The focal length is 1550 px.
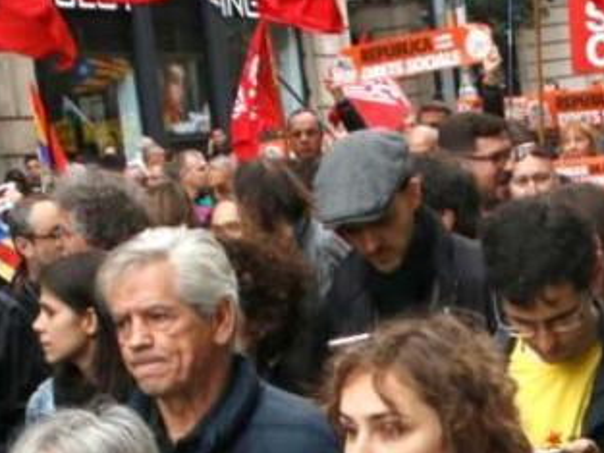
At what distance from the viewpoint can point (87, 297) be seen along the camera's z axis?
169 inches

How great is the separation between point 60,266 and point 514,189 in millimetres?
3292

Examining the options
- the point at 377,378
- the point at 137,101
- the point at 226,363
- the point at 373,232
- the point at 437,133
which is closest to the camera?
the point at 377,378

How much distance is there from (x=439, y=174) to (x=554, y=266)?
2512 mm

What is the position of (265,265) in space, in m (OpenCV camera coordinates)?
(-0.11, 0.11, 4.53)

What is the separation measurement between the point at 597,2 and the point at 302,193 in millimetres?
4528

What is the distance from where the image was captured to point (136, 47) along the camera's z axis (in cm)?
1997

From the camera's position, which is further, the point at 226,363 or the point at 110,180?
the point at 110,180

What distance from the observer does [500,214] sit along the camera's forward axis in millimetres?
3637

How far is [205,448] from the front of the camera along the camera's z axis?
10.9 ft

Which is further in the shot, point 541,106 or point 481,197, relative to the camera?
point 541,106

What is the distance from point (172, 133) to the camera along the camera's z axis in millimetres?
20529

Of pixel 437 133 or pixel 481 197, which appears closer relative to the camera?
pixel 481 197

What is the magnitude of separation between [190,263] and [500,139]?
3.87m

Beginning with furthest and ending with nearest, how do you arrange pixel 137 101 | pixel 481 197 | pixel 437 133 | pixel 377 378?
pixel 137 101, pixel 437 133, pixel 481 197, pixel 377 378

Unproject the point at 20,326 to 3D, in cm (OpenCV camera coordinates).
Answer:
(-94, 34, 518)

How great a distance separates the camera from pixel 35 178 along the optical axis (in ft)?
43.5

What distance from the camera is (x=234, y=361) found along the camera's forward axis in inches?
138

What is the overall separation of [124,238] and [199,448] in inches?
75.1

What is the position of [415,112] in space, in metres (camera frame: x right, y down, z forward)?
(0.93, -0.93, 12.62)

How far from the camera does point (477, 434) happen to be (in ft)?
8.73

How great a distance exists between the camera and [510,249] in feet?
11.3

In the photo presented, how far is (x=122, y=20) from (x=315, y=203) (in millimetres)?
15116
